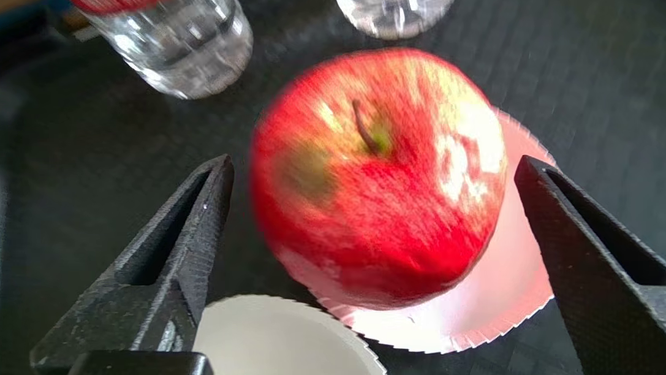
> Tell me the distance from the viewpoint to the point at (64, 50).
Its depth is about 9.7 inches.
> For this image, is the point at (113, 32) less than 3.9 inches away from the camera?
no
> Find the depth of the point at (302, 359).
Around 5.5 inches.
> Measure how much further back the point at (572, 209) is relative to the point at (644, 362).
About 1.0 inches.
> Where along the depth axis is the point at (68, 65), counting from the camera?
9.7 inches from the camera.
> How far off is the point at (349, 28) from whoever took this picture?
It's about 8.7 inches away.
